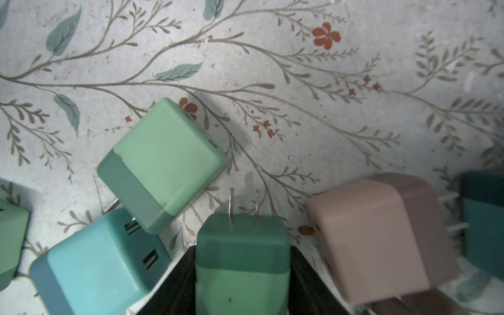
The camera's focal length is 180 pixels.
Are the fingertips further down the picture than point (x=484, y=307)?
no
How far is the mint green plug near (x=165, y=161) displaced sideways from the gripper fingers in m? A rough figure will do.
0.04 metres to the left
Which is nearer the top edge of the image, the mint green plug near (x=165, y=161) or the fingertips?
the mint green plug near (x=165, y=161)
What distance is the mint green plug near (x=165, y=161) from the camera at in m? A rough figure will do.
around 0.08 metres
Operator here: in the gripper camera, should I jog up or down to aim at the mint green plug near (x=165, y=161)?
up
